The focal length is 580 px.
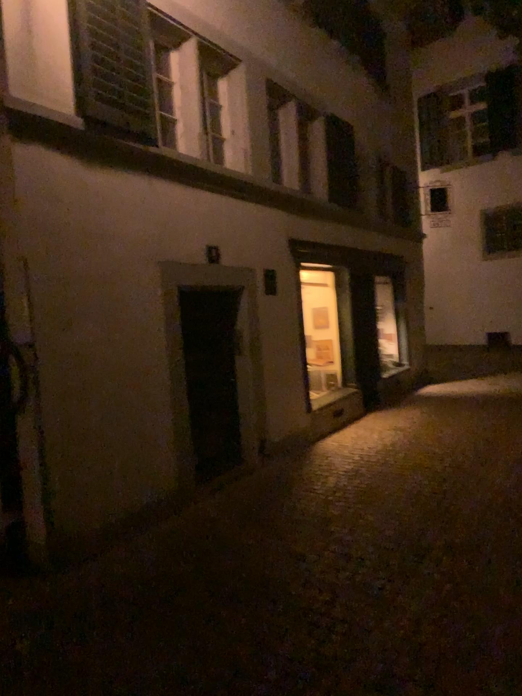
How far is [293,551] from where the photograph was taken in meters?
3.88

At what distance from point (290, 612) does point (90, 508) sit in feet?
5.25

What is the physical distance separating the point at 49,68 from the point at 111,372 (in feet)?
6.80

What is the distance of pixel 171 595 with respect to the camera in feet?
11.0

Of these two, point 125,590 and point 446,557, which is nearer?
point 125,590

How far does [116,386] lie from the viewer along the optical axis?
4238 millimetres

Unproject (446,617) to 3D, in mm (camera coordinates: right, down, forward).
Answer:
(960, 1428, 2979)

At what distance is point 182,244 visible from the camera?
4996 mm

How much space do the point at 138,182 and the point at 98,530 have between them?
103 inches

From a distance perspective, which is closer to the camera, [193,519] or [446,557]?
[446,557]

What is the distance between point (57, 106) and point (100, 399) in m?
2.00

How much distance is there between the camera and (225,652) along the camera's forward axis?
2.75m

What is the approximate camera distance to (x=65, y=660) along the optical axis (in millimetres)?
2744

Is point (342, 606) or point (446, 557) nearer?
point (342, 606)

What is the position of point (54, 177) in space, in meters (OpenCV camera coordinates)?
(-1.34, -1.06, 3.76)

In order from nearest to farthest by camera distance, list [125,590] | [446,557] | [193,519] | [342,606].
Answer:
[342,606], [125,590], [446,557], [193,519]

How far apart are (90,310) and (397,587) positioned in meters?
2.65

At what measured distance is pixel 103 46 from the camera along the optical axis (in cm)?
405

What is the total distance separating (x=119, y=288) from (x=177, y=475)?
1674 mm

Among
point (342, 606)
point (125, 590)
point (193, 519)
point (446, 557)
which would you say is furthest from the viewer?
point (193, 519)

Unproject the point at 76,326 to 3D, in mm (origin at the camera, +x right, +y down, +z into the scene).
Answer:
(-1240, -95, 3898)

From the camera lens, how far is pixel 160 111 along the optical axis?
4730mm

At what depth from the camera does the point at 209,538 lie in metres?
4.16
